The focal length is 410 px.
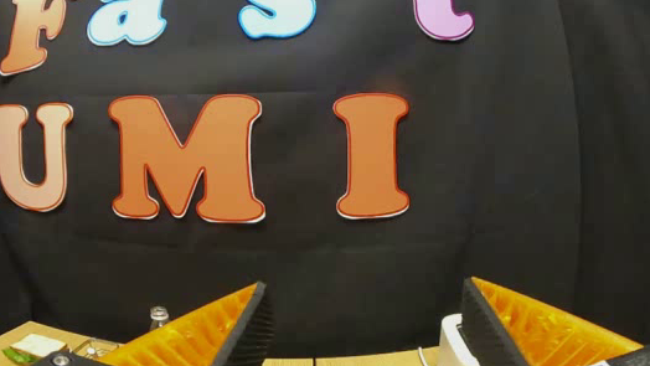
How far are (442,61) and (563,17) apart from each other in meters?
0.448

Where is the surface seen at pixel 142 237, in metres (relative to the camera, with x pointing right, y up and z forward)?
(-0.435, -0.164, 0.875)

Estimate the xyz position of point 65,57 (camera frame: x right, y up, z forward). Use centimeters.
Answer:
(-69.1, 32.6, 82.6)

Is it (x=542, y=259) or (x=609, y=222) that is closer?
(x=609, y=222)

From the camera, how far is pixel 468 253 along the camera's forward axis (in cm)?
91.9

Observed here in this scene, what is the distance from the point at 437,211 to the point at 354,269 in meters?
0.247

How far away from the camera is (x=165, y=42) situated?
33.15 inches

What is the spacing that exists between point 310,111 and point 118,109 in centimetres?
46.1

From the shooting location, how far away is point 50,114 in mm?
828

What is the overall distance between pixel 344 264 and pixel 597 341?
829 millimetres

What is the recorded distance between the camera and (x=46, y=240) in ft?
2.829

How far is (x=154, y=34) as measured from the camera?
2.763 feet

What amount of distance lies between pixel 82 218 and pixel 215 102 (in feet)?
1.585

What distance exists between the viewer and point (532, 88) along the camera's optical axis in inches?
35.23

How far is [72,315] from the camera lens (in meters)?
0.891

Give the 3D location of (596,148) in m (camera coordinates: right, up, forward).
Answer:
(0.699, 0.071, 0.857)

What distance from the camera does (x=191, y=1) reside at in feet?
2.761

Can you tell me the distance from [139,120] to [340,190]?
1.634 ft

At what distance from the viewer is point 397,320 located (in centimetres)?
91.8
